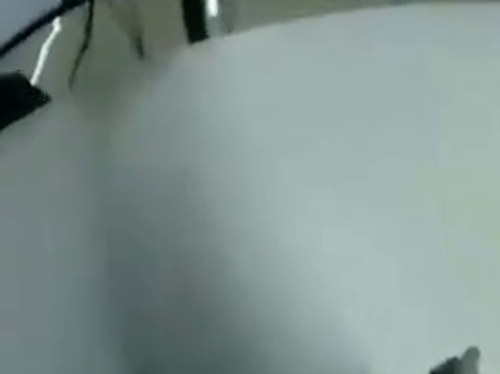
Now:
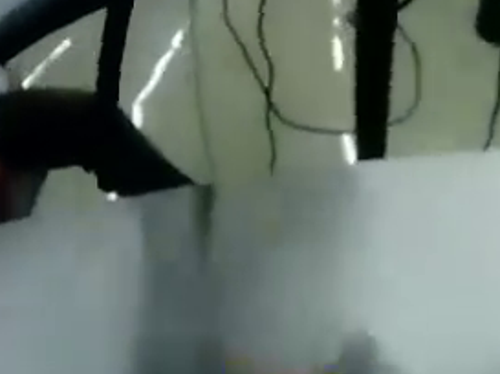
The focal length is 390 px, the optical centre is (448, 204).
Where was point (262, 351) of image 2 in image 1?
[118, 124]
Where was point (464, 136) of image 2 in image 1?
hidden
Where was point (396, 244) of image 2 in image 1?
[166, 82]
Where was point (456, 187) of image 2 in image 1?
[193, 58]
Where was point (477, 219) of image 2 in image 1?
[198, 67]
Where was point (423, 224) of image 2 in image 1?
[177, 73]
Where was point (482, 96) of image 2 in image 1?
hidden
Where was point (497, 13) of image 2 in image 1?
out of view
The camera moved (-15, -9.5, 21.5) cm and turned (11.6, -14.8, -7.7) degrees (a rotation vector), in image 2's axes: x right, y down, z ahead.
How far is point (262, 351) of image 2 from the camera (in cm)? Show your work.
Match in image 1: (118, 124)
Lens distortion: too large to triangulate
Depth by eye ≈ 11.0 cm
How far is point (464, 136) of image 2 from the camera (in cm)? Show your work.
Match in image 1: hidden, so can't triangulate
Depth by eye ≈ 141.3 cm
